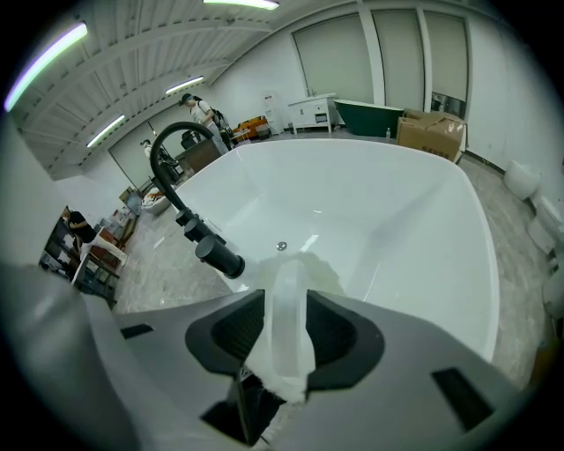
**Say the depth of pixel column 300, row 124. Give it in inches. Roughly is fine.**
106 in.

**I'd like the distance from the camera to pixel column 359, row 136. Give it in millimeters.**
1994 mm.

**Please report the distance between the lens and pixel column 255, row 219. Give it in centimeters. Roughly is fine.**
108 cm.

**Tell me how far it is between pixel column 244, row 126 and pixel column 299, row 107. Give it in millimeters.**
2319 mm.

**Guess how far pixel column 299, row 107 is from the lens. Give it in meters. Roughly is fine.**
2.38 m.

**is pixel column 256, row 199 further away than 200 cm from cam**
No.

